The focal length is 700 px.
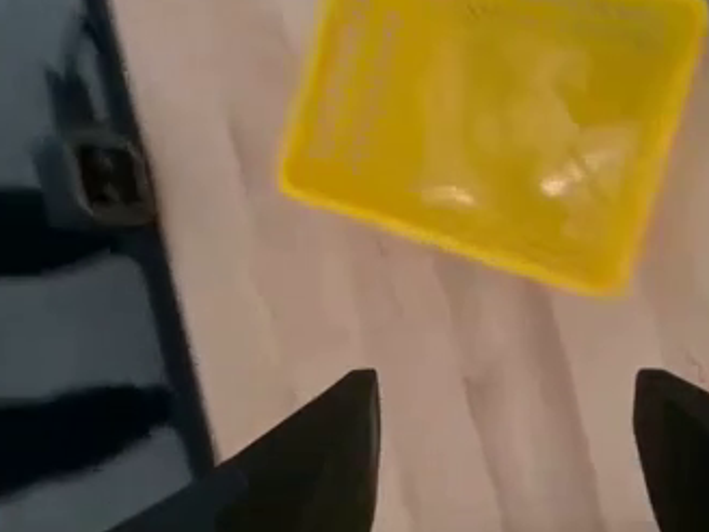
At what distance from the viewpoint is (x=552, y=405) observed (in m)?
0.31

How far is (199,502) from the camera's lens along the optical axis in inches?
2.60

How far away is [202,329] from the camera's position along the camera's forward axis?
397mm

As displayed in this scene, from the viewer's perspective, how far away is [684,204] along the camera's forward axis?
0.934 feet

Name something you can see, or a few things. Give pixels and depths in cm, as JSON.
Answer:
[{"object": "yellow basket", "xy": [489, 109], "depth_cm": 32.0}]

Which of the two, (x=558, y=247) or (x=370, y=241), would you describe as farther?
(x=370, y=241)

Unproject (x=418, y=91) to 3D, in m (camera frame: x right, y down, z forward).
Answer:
(0.031, -0.083, 0.335)

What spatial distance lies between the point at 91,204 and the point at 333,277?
0.12 meters

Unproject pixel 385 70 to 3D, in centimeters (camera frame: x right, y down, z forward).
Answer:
(1.6, -9.1, 32.7)

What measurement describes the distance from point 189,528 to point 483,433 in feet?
0.92

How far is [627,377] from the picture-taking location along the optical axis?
296 millimetres

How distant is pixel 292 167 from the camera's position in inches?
11.97

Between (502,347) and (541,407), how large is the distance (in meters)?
0.03

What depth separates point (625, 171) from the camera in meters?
0.29

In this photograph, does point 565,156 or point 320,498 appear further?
point 565,156

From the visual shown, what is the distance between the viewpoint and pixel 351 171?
1.077ft

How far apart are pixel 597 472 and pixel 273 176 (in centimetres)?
21.8

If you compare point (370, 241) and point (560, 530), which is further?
point (370, 241)
